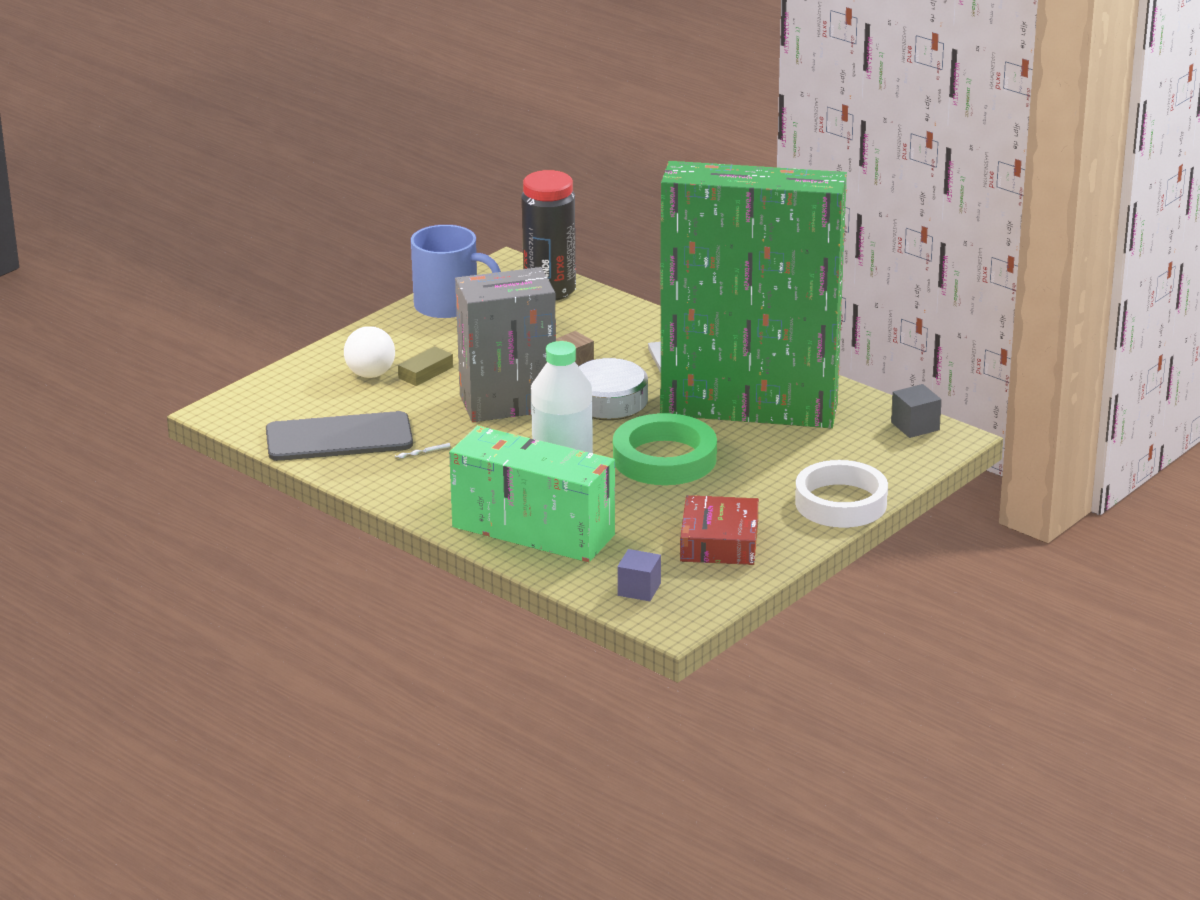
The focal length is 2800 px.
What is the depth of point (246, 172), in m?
5.414
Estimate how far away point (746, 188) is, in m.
2.900
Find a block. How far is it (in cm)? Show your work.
Location: (425, 366)
Edges: (400, 378), (451, 353)
Span in the image = sqrt((451 - 400)**2 + (378 - 353)**2) = 57 px
Physical span ~ 6.6 cm
Depth = focal length * physical span / span in the image = 2800 * 6.6 / 57 = 324.2 cm
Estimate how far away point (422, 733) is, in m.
3.825
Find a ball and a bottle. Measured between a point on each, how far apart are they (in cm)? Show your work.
Ball: pixel (369, 352), depth ~ 309.6 cm
Bottle: pixel (562, 401), depth ~ 286.7 cm
Offset across the image ~ 22.4 cm
Depth offset = 309.6 - 286.7 = 22.9 cm
Straight-line distance = sqrt(offset across the image**2 + depth offset**2) = sqrt(22.4**2 + 22.9**2) = 32.0 cm
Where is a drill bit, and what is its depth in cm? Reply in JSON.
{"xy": [425, 450], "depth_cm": 298.4}
